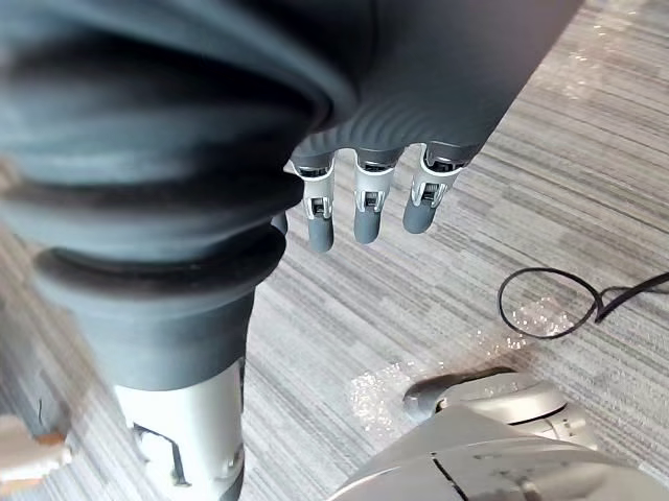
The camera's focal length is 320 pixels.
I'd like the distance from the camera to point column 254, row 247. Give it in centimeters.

6.2 centimetres

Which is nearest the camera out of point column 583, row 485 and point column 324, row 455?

point column 583, row 485

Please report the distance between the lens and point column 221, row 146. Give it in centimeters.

4.8 centimetres

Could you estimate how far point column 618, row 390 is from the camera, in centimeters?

48.6 centimetres

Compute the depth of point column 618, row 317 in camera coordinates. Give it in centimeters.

50.5 centimetres

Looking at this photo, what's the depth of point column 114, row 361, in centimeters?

6.3 centimetres

